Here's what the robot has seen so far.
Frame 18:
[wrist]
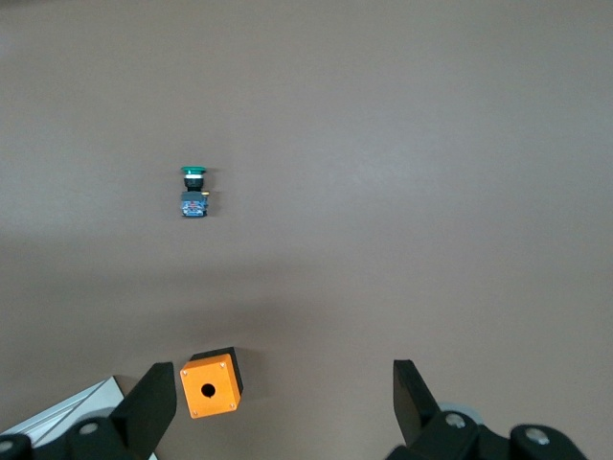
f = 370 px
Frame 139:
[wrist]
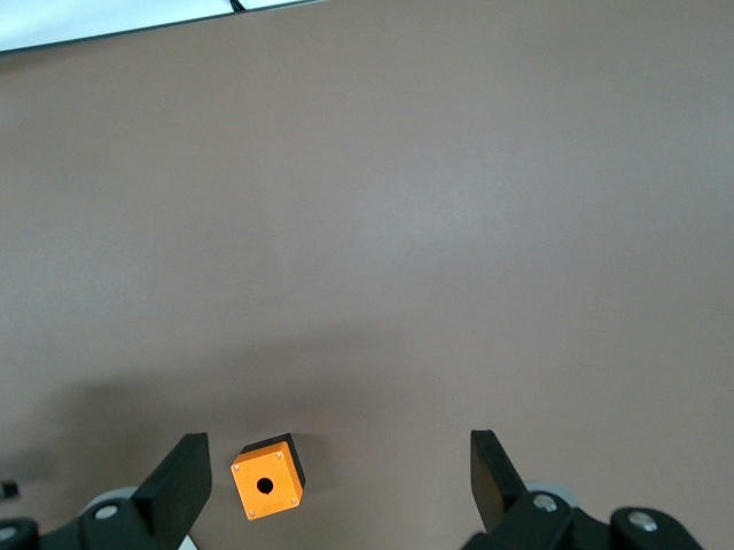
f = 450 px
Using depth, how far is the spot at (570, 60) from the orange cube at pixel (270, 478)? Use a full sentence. The vector from the spot at (570, 60) to the orange cube at pixel (270, 478) has a length of 698 mm.
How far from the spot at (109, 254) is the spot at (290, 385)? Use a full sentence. A straight line from the spot at (290, 385) to the spot at (109, 254) would be 319 mm long.
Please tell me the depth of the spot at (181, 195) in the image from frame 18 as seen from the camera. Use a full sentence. The depth at the spot at (181, 195) in the image from frame 18 is 599 mm.
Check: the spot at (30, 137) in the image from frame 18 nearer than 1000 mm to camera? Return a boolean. true
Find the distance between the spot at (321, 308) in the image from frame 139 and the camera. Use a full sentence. The estimated depth of the spot at (321, 308) in the image from frame 139 from the camera is 631 mm.
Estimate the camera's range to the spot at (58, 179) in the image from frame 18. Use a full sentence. The spot at (58, 179) in the image from frame 18 is at a depth of 599 mm.
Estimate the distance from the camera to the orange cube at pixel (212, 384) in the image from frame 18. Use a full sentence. The orange cube at pixel (212, 384) in the image from frame 18 is at a depth of 560 mm.
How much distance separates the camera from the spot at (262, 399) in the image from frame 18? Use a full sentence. The spot at (262, 399) in the image from frame 18 is at a depth of 624 mm.
